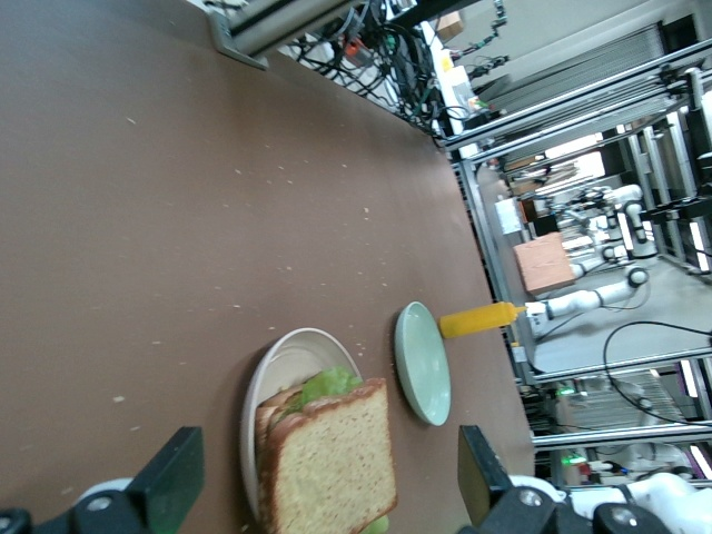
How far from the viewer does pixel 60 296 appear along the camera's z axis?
23.9 centimetres

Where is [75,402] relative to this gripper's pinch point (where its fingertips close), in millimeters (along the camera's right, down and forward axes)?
(-145, 9, 68)

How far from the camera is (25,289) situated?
224 millimetres

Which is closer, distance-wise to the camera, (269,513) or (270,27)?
(269,513)

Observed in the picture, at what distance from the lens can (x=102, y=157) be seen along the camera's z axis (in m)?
0.285

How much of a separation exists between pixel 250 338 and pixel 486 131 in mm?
1364

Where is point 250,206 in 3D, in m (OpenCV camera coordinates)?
(-0.106, -0.064, 0.418)

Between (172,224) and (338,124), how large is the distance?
1.370 ft

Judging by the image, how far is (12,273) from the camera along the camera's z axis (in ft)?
0.726

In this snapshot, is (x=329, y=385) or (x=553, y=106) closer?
(x=329, y=385)

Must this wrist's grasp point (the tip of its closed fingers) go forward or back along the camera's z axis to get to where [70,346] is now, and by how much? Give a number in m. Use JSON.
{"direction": "forward", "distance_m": 0.074}

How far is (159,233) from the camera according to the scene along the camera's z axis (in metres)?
0.312

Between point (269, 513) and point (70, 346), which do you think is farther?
point (269, 513)

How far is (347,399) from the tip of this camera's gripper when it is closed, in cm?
19.4

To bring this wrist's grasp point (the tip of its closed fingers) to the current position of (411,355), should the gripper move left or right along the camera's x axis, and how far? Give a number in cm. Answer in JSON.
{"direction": "right", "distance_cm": 9.2}

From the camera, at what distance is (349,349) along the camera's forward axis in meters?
0.526

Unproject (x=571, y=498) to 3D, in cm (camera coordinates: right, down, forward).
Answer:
(46.9, 50.4, 94.8)

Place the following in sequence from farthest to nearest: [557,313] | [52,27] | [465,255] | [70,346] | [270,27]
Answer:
[557,313]
[465,255]
[270,27]
[52,27]
[70,346]

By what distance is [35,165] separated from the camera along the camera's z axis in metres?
0.245

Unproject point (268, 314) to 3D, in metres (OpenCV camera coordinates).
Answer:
(-0.085, 0.040, 0.402)

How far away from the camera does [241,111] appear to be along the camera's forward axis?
17.50 inches

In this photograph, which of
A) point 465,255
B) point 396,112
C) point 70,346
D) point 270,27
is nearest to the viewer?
point 70,346

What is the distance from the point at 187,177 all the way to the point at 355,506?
300 millimetres

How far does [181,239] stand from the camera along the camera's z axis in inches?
12.95

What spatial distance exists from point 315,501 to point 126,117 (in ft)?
1.028

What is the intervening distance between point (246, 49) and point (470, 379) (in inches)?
32.89

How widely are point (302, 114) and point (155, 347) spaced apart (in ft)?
1.279
